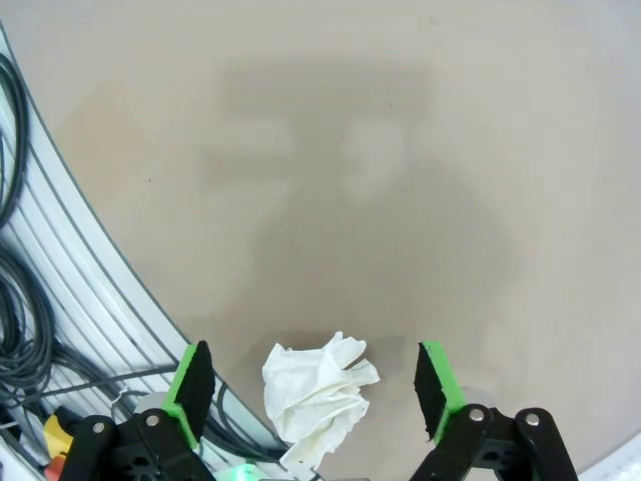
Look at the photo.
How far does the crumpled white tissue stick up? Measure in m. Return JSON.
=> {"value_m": 0.043}
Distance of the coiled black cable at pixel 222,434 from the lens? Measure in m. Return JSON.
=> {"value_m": 0.362}
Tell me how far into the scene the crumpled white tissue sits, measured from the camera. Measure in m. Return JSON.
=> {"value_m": 0.122}
